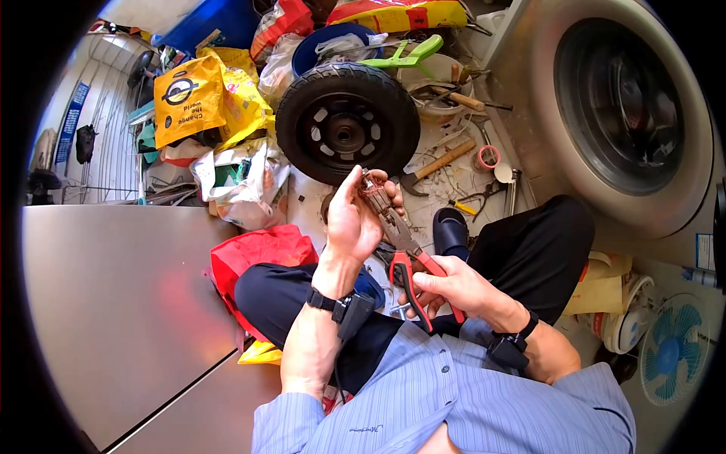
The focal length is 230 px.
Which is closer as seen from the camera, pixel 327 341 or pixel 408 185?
pixel 327 341

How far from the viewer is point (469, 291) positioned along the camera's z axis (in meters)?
0.283

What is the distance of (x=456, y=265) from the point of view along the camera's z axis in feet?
1.009

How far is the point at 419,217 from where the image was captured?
2.483 feet

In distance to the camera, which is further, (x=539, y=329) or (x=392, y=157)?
(x=392, y=157)

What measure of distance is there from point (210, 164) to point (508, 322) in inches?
34.27

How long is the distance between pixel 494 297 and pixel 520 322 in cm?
6.8

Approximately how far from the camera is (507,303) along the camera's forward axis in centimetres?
28.6

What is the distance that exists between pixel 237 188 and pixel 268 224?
178mm

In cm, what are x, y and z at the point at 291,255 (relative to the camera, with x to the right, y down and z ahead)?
(-26.5, 6.3, 67.6)

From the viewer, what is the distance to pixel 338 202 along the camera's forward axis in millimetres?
302

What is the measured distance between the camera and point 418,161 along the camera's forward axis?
74.8 cm

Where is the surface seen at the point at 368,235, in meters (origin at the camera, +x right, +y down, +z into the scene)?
(-0.014, 0.001, 0.334)

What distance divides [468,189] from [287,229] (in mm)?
625

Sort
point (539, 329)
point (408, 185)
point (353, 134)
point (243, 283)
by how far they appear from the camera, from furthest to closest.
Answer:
point (408, 185) → point (353, 134) → point (243, 283) → point (539, 329)

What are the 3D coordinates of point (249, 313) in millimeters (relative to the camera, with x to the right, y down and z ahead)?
(-221, 135, 339)

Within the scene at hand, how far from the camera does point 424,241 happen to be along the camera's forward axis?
2.494 ft

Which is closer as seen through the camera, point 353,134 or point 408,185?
point 353,134

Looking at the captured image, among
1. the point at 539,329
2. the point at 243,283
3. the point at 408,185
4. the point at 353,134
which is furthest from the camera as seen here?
the point at 408,185

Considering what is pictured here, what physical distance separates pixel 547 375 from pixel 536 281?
174 mm

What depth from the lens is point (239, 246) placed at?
507 mm

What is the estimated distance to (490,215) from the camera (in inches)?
29.02

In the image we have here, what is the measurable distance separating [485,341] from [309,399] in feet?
1.037
